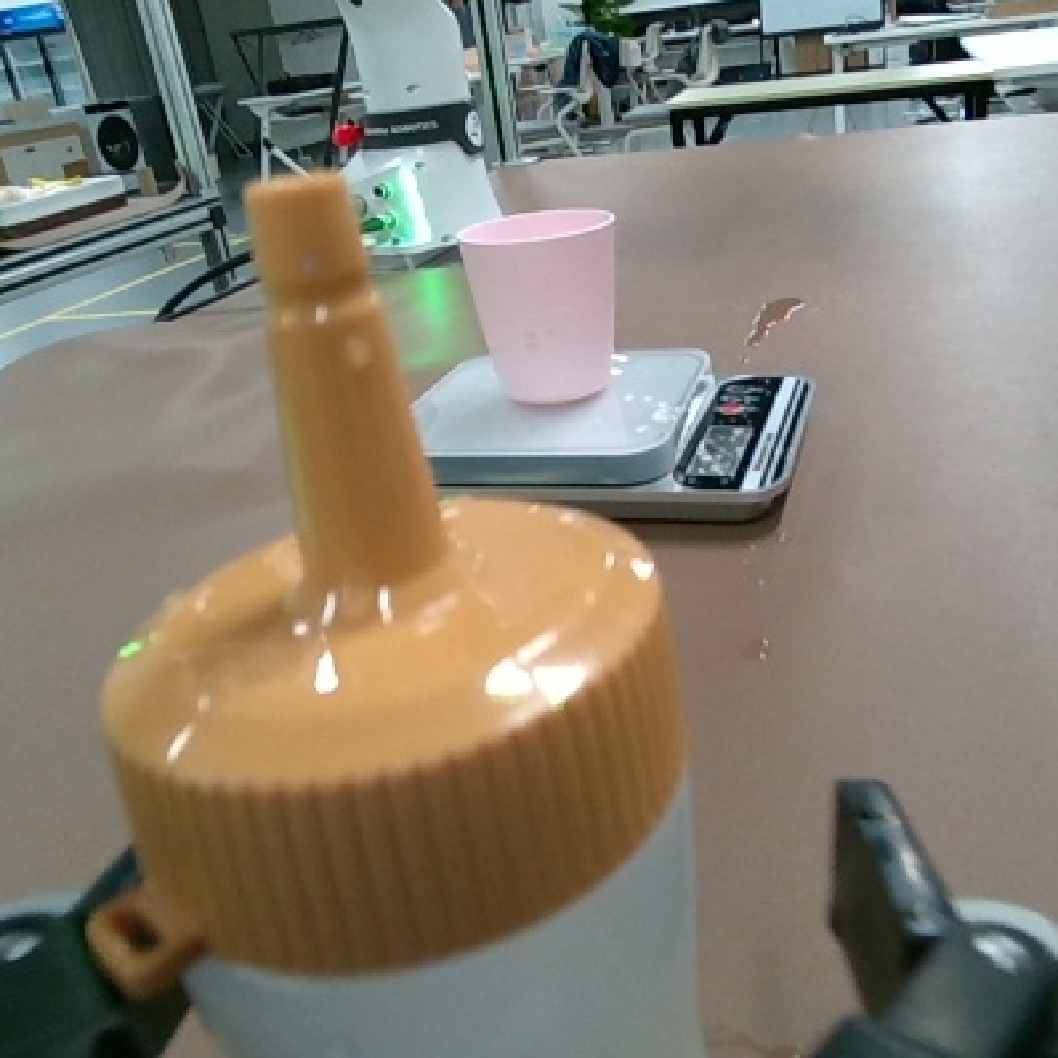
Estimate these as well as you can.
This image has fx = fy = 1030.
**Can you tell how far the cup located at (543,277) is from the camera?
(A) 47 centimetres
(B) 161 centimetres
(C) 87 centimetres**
A

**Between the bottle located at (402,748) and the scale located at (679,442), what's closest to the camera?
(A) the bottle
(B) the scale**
A

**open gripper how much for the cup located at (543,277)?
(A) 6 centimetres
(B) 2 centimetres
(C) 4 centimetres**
A

